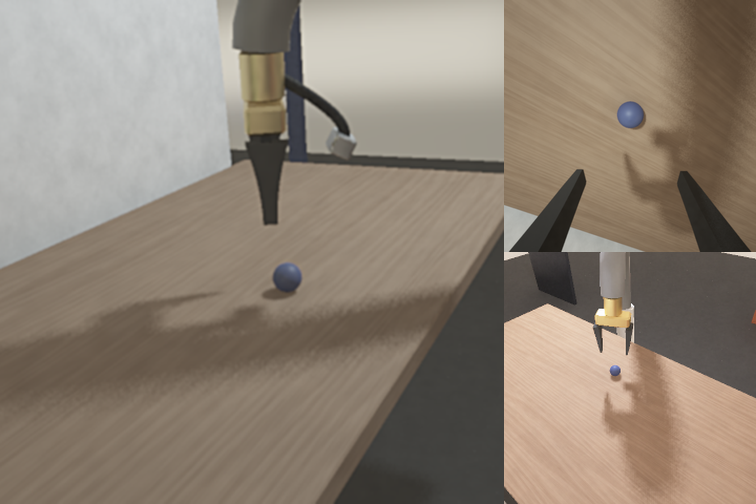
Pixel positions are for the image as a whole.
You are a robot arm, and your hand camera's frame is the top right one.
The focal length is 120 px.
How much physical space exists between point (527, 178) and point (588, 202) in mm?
160

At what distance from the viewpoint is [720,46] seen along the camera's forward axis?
0.142m

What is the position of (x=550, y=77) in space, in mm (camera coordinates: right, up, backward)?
(-115, 71, -171)

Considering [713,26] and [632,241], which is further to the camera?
[632,241]

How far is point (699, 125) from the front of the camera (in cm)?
19.2

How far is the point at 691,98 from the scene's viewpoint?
0.173 meters

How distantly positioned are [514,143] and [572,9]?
0.834ft

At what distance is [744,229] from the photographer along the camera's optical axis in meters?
0.332

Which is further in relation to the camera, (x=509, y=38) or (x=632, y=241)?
(x=632, y=241)

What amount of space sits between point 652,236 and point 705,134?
40.0 centimetres

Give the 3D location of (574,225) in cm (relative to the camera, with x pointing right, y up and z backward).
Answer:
(-18.0, -32.3, -38.5)

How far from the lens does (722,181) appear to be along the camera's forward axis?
0.249 meters

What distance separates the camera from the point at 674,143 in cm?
21.2

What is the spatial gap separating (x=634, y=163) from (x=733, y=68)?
0.703 ft

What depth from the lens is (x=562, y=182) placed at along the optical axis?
0.284 m

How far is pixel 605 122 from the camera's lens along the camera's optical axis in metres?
0.201

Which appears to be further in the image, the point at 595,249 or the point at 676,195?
the point at 595,249
